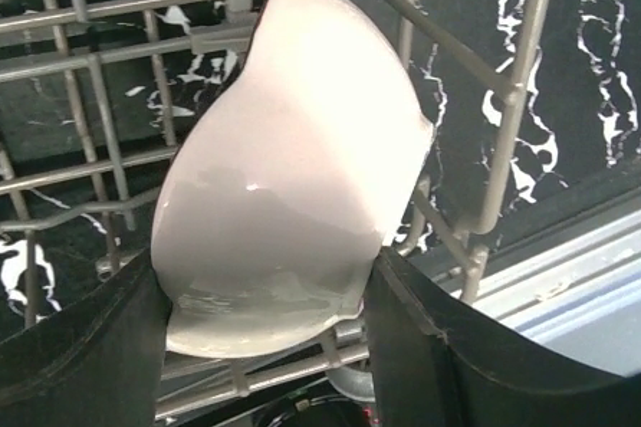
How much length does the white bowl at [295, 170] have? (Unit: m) 0.08 m
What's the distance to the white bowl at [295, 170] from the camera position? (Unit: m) 0.12 m
